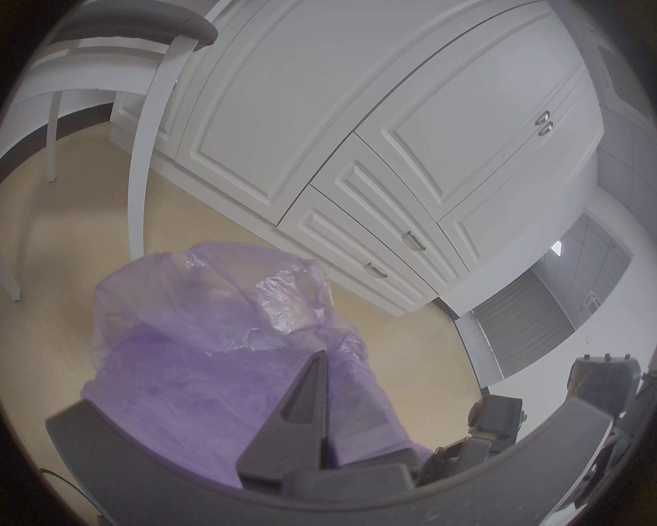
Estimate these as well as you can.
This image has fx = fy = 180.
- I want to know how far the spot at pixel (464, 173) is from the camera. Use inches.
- Roughly 17 in from the viewpoint.
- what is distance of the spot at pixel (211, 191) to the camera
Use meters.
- Somewhere near 0.48 m.
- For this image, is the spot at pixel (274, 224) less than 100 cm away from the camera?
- Yes
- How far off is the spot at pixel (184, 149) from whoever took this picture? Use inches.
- Somewhere near 15 in.
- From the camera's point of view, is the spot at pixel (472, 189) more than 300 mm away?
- Yes
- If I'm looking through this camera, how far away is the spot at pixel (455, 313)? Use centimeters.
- Somewhere near 193 cm.
